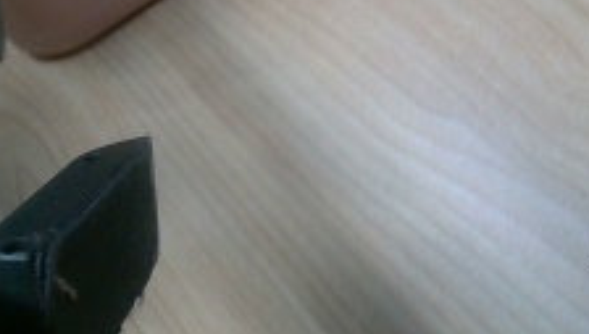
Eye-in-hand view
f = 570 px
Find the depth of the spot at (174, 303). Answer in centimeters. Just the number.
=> 17.6
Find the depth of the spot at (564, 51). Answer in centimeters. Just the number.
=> 19.0
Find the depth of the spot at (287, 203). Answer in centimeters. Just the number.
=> 18.5
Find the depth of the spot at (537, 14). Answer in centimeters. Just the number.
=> 20.2
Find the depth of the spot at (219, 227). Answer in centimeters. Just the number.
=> 18.7
